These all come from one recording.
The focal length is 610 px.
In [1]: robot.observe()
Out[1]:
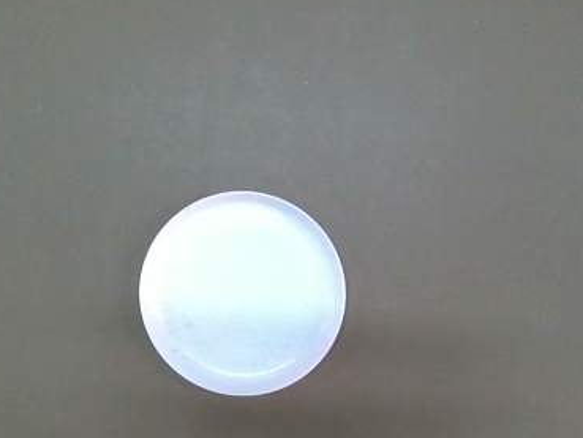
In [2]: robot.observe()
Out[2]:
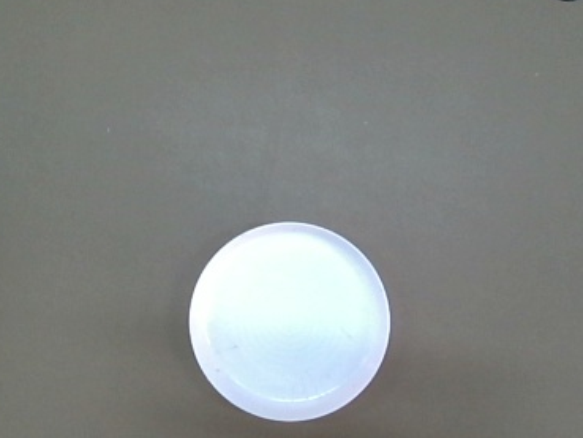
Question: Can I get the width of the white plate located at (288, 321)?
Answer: Approx. 7.4 inches

